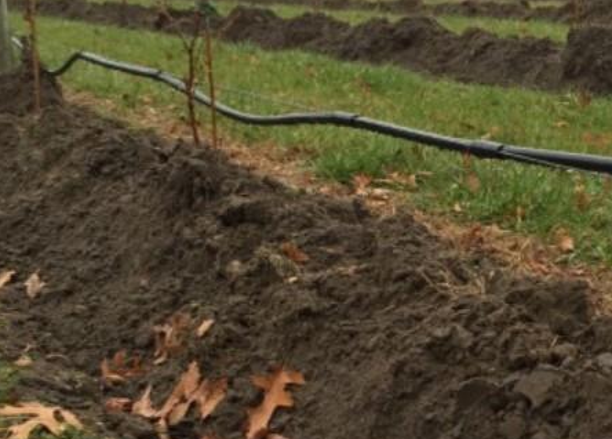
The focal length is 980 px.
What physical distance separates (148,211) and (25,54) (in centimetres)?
405

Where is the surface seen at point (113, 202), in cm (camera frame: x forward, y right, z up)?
(480, -95, 9)

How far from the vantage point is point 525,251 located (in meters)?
4.41

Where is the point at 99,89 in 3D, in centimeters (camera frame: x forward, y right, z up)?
(887, -188, 119)

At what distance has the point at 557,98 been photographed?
28.4 feet

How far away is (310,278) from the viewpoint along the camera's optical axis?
3563 millimetres

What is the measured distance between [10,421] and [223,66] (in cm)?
801

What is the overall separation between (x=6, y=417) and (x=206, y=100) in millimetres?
4633

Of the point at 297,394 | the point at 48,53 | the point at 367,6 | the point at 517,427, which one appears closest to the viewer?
the point at 517,427

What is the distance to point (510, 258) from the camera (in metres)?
4.27

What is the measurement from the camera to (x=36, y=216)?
509 cm

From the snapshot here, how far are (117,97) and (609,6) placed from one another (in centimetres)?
1093

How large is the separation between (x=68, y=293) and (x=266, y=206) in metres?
0.95

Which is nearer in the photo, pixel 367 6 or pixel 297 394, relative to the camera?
pixel 297 394

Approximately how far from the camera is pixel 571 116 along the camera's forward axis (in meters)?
7.57

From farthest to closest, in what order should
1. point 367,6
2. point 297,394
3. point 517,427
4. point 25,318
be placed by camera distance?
1. point 367,6
2. point 25,318
3. point 297,394
4. point 517,427

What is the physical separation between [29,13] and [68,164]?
5.55 ft

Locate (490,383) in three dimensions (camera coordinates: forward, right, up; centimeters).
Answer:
(268, 50, -45)

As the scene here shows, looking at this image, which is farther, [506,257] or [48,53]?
[48,53]

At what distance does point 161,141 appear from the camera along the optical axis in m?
6.05

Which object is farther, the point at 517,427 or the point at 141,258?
the point at 141,258

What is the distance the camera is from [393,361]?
9.66 feet

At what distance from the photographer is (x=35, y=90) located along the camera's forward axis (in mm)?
6931
